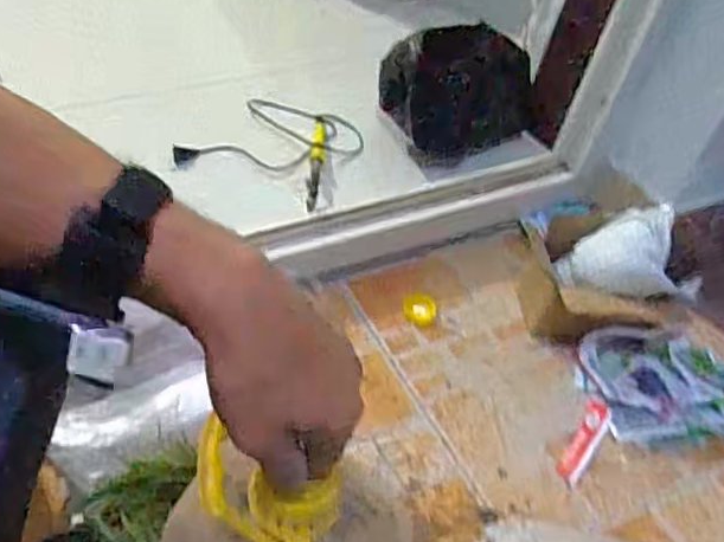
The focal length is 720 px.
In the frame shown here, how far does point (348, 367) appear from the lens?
0.367 meters

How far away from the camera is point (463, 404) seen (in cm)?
88.3

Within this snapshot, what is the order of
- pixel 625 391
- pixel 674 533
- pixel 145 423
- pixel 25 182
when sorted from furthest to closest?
1. pixel 625 391
2. pixel 674 533
3. pixel 145 423
4. pixel 25 182

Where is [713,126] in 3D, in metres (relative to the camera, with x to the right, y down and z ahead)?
(0.449, -0.190, 0.997)

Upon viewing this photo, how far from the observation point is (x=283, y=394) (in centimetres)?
34.8

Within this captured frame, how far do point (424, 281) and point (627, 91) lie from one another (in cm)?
37.5

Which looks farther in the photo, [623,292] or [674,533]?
[623,292]

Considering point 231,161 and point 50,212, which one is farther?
point 231,161

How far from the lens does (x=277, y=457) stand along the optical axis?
36.2 centimetres

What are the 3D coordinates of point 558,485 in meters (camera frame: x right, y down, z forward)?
(0.205, 0.229, 0.825)

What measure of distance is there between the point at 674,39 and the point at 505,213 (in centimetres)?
30.0

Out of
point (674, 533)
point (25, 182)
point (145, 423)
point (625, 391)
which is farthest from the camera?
point (625, 391)

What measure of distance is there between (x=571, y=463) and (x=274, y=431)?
0.572 metres

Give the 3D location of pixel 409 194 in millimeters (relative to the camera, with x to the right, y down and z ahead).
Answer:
(62, -107, 1017)

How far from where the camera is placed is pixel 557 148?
1087mm

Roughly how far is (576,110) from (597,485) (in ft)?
1.671

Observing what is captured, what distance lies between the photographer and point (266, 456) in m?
0.361

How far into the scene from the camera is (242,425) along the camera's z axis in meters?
0.346

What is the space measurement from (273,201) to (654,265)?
0.464 m

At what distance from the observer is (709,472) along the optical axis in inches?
33.17

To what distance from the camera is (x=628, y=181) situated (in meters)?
1.069

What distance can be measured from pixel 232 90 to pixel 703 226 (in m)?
0.732
